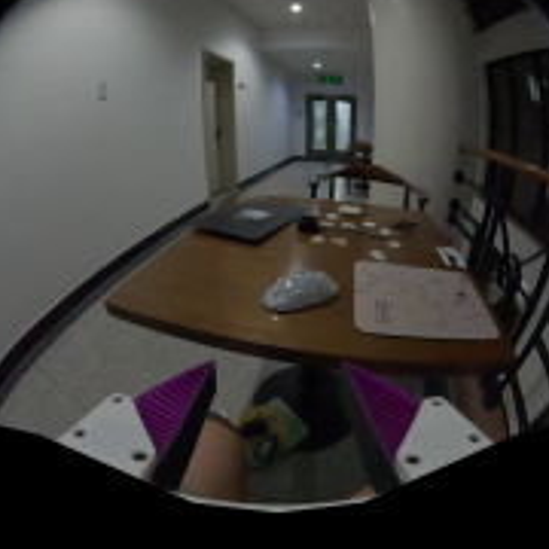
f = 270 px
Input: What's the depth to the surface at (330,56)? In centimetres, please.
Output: 393.0
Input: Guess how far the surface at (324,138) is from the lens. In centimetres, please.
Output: 633.4
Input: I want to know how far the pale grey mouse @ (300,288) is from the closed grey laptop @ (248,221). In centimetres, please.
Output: 36.7
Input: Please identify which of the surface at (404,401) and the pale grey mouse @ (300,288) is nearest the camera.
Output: surface at (404,401)
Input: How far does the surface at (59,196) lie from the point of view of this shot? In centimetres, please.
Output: 127.3
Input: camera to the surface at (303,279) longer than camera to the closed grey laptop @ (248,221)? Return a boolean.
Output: False
